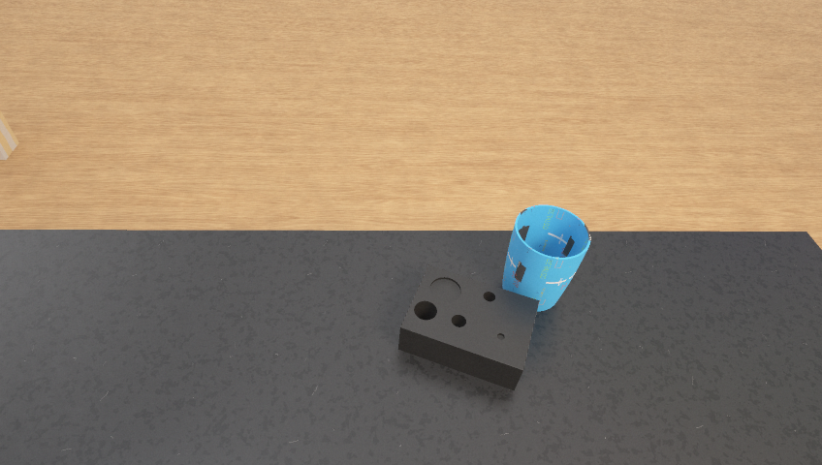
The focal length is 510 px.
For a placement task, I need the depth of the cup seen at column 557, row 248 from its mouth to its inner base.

10 centimetres

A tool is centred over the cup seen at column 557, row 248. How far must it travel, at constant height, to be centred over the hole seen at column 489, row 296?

9 centimetres

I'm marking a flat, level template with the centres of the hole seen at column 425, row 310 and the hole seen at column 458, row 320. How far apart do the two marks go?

4 centimetres

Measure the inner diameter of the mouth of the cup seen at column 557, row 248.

9 centimetres

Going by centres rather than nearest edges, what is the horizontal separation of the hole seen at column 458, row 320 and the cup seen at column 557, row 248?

14 centimetres

